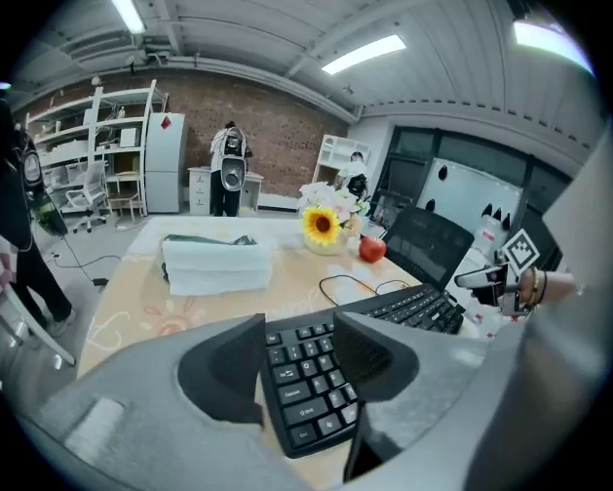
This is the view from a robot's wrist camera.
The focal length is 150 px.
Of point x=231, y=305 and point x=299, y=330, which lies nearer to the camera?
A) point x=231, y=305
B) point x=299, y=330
B
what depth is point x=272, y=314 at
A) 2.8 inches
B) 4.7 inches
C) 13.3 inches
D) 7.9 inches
D
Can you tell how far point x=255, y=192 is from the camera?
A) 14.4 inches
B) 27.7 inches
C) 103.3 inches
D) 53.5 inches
C
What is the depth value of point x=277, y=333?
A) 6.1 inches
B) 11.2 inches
A
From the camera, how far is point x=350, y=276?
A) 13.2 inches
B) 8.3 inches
A
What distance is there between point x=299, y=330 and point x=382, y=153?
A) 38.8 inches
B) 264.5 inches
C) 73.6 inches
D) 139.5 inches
D
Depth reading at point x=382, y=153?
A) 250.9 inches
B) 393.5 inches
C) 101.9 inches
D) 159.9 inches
C
